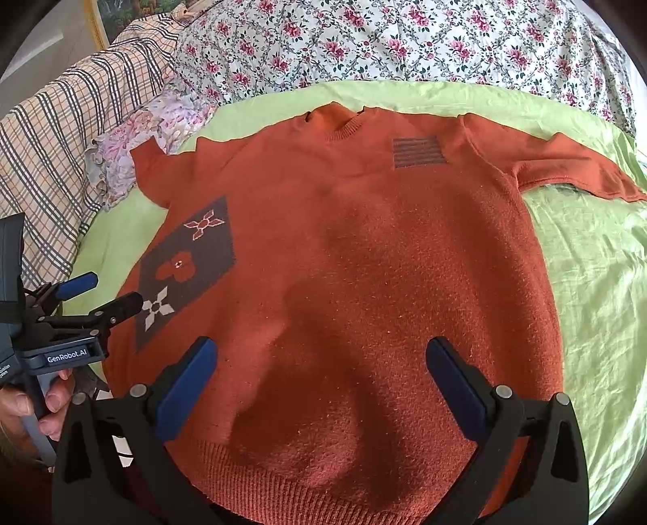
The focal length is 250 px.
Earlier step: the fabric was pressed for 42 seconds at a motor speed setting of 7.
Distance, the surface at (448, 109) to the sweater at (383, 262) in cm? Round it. 36 cm
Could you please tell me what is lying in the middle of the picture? It is a rust-orange sweater laid out flat.
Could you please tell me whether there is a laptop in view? No, there isn't.
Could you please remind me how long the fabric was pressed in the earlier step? The fabric was pressed for 42 seconds.
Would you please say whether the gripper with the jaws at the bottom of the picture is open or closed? It is open.
